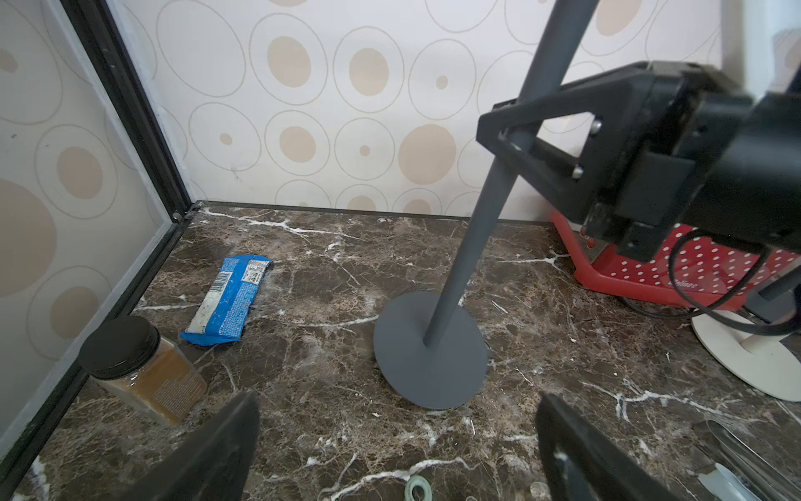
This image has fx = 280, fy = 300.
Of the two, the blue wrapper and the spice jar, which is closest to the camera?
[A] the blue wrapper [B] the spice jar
B
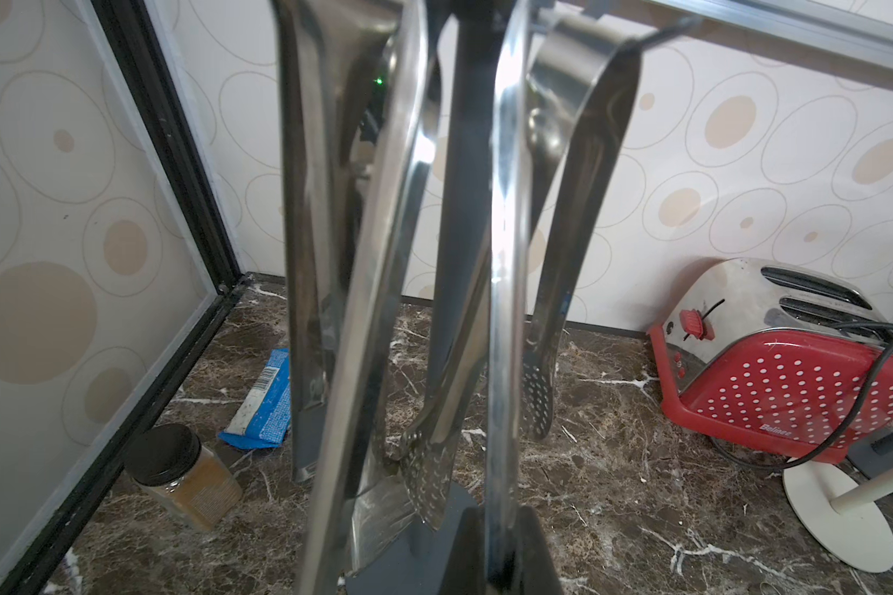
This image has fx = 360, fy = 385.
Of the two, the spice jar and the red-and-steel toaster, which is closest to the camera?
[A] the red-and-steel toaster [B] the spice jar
B
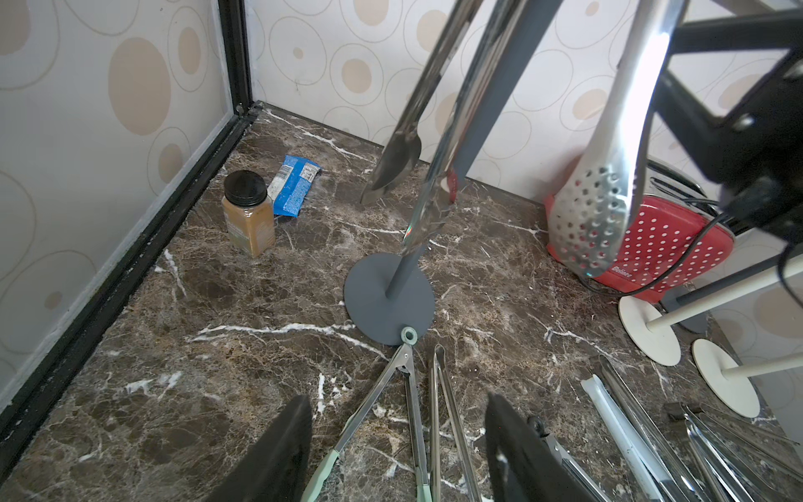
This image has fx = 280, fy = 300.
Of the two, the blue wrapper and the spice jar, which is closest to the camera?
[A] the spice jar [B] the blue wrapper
A
